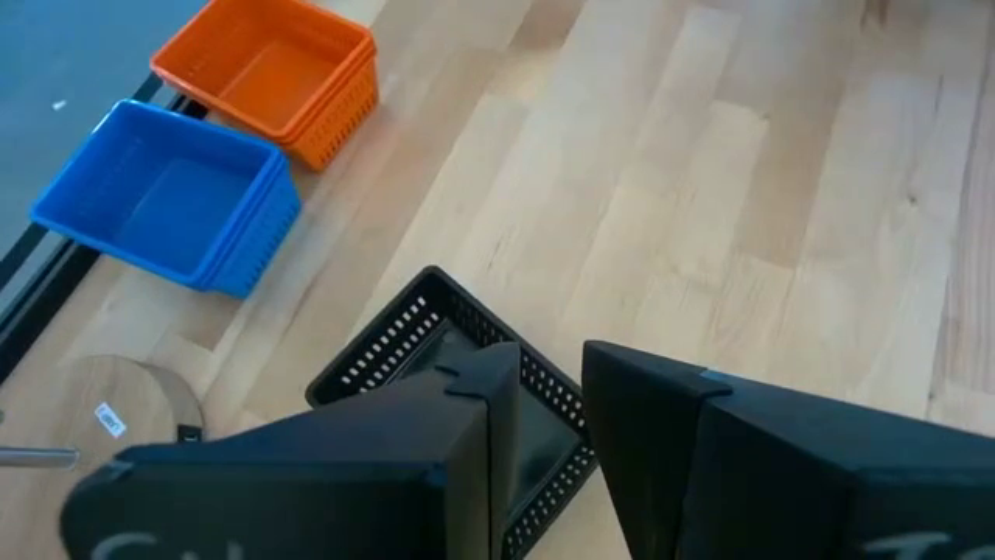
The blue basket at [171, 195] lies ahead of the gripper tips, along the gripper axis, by 12.6 inches.
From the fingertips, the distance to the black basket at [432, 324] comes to 10.0 inches.
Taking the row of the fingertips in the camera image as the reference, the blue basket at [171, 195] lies above it.
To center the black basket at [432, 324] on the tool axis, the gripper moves 2.3 inches left and 3.6 inches down.
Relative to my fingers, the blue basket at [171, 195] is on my left.
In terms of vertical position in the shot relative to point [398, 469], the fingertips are further up.
